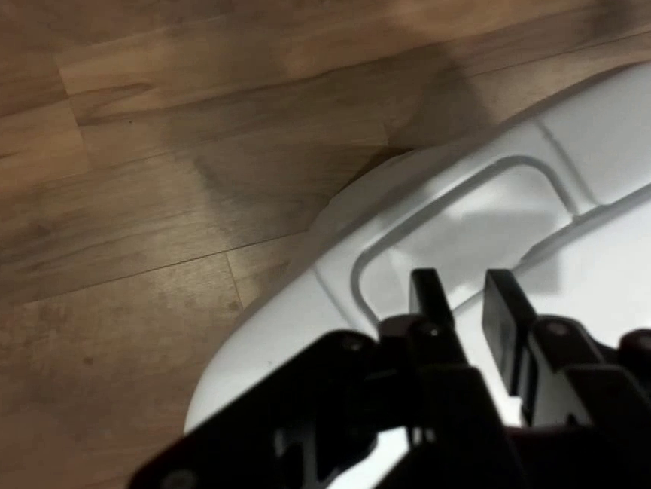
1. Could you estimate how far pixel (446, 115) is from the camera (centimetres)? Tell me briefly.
Measured from the camera, pixel (446, 115) is 80.0 cm away.
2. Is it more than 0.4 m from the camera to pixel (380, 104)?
Yes
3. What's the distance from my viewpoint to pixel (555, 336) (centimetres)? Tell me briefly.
Pixel (555, 336) is at a depth of 12.1 cm.
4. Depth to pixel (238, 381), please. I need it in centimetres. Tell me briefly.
Pixel (238, 381) sits 19.0 cm from the camera.
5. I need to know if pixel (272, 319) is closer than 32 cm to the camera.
Yes
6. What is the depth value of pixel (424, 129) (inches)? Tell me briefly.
Relative to the camera, pixel (424, 129) sits at a depth of 31.6 in.
